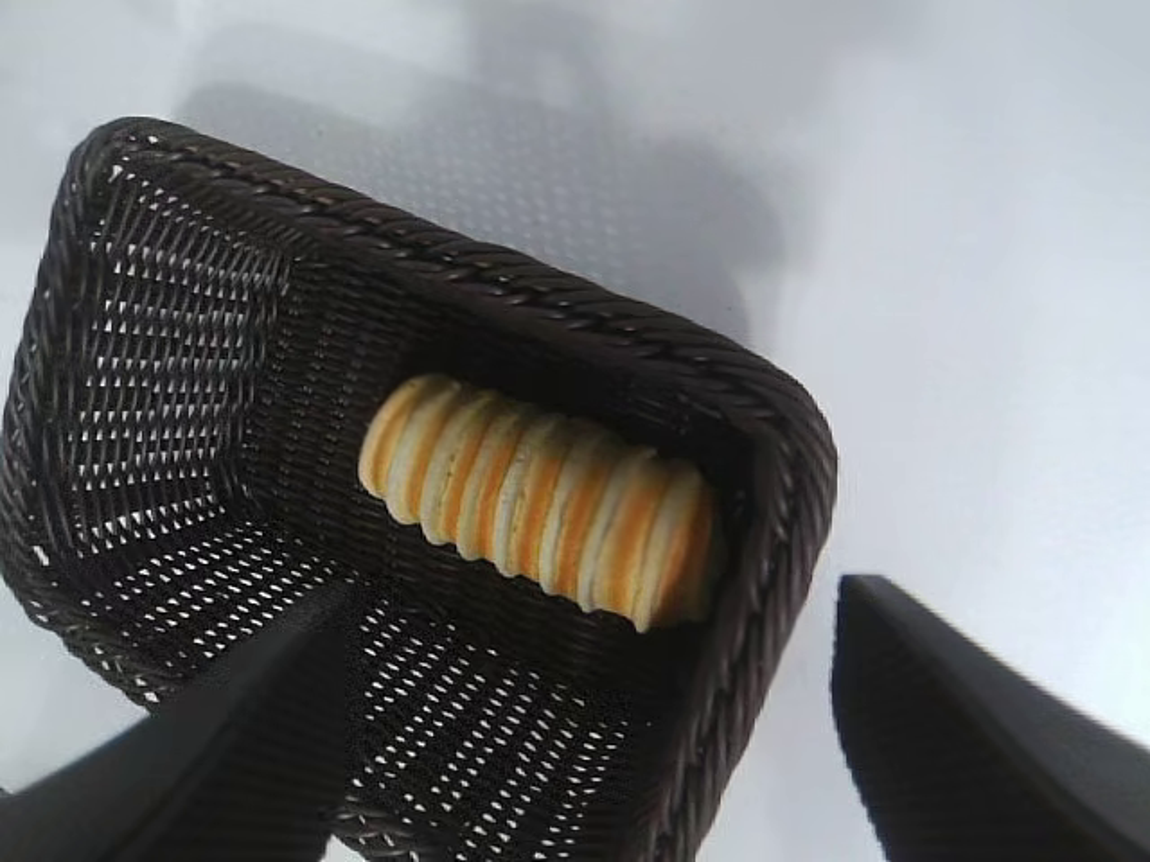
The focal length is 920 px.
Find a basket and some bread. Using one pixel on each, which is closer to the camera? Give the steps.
Basket: pixel (160, 360), depth: about 35.2 cm
Bread: pixel (536, 498), depth: about 29.9 cm
Comparison: 29.9 < 35.2
Answer: bread
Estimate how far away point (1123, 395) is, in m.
0.288
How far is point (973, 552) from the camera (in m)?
0.300
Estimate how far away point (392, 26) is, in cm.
37.4
